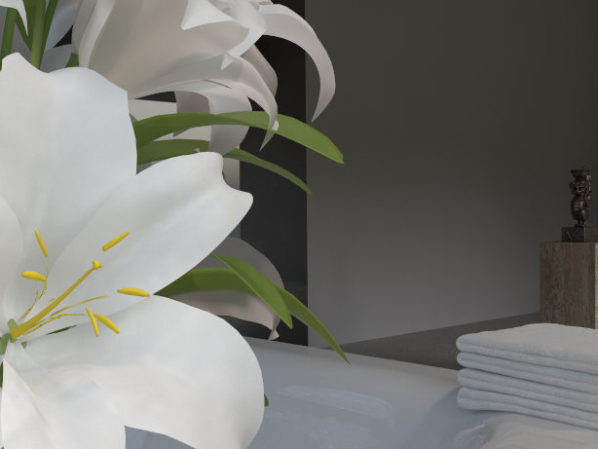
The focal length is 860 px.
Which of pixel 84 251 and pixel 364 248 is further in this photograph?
pixel 364 248

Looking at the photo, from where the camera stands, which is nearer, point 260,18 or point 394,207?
point 260,18

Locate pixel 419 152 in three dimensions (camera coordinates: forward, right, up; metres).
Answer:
(6.11, 0.84, 0.50)

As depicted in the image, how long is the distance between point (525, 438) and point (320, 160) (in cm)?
407

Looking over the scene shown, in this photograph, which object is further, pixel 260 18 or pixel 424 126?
pixel 424 126

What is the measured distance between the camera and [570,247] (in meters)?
4.26

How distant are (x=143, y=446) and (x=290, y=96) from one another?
3.16m

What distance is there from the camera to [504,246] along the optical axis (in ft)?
22.5

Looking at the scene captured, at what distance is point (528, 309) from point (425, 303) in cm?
136

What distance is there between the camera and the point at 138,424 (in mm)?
335

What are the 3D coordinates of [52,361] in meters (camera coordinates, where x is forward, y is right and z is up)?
(0.38, -0.11, -0.06)

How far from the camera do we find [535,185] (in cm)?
717

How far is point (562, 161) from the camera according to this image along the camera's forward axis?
7468 millimetres

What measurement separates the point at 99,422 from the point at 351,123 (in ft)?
17.6

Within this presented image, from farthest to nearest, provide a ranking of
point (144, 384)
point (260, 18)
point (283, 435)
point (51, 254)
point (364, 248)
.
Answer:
point (364, 248), point (283, 435), point (260, 18), point (51, 254), point (144, 384)

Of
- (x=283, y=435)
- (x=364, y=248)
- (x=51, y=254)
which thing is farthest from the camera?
(x=364, y=248)

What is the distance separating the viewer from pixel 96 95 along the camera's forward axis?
39 cm

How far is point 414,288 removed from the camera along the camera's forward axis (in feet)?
20.0

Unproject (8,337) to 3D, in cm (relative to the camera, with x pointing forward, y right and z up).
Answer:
(39, -13, -5)

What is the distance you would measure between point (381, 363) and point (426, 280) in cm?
414

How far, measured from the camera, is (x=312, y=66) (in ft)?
17.6

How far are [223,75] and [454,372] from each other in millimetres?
1644

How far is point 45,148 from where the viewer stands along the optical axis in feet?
1.22
